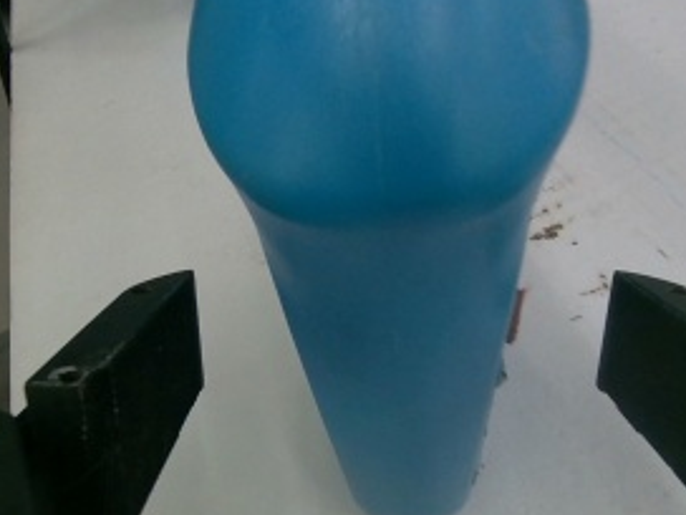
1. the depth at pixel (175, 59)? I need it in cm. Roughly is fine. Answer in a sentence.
As far as I can tell, pixel (175, 59) is 36cm from the camera.
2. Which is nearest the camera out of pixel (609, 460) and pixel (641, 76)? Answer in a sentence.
Pixel (609, 460) and pixel (641, 76) differ in depth, and the closer of them is pixel (609, 460).
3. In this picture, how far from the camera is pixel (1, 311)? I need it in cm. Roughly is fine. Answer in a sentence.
The distance between the camera and pixel (1, 311) comes out to 108cm.
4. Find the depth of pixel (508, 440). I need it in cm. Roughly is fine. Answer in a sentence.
The range from the camera to pixel (508, 440) is 19cm.
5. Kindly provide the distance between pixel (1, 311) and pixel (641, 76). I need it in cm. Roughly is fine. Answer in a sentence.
distance from pixel (1, 311) to pixel (641, 76) is roughly 116cm
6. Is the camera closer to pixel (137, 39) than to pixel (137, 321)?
No
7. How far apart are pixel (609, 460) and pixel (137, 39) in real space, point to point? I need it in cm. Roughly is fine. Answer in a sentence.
In the real scene, pixel (609, 460) and pixel (137, 39) are separated by 37cm, point to point.
